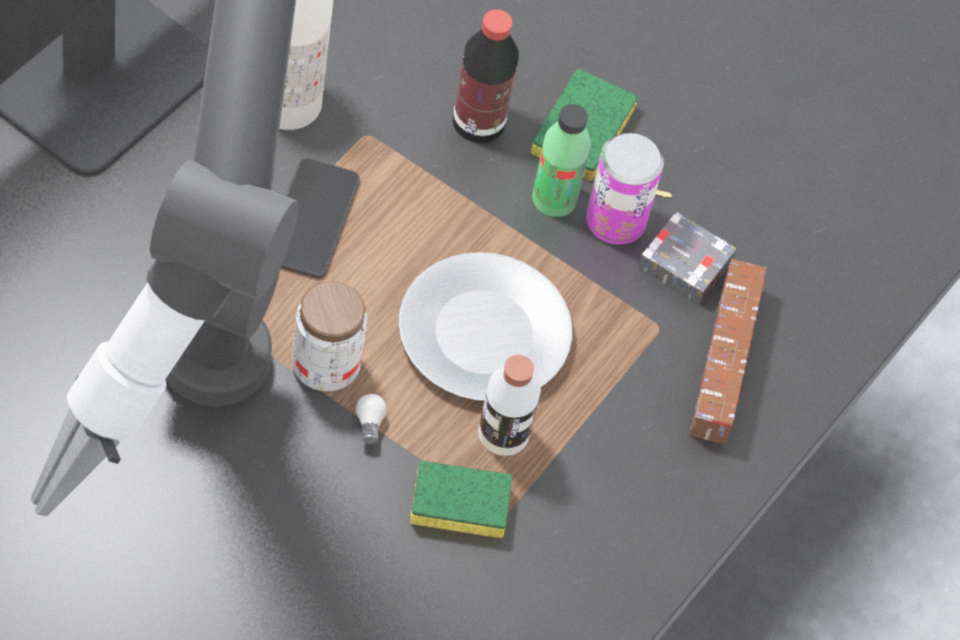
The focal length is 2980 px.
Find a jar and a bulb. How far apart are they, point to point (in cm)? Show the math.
Jar: pixel (329, 336), depth ≈ 296.4 cm
Bulb: pixel (370, 416), depth ≈ 301.6 cm
Gap in the image plane ≈ 9.0 cm
Depth gap = 301.6 - 296.4 = 5.2 cm
Distance = sqrt(gap in the image plane^2 + depth gap^2) = sqrt(9.0^2 + 5.2^2) = 10.4 cm
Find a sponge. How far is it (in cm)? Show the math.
Pixel: (461, 499)
Opposite edges: (415, 491), (507, 506)
Size in the image = sqrt((507 - 415)^2 + (506 - 491)^2) = 93 px
Actual size ≈ 9.3 cm
Distance from the camera = focal length * actual size / size in the image = 2980 * 9.3 / 93 = 298.0 cm
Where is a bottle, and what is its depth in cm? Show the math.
Pixel: (562, 163)
Opposite edges: (541, 154), (585, 165)
Size in the image = sqrt((585 - 541)^2 + (165 - 154)^2) = 45 px
Actual size ≈ 4.8 cm
Distance from the camera = focal length * actual size / size in the image = 2980 * 4.8 / 45 = 317.9 cm
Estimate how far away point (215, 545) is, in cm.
294.9
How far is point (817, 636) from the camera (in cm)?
375.1
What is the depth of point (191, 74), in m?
3.237
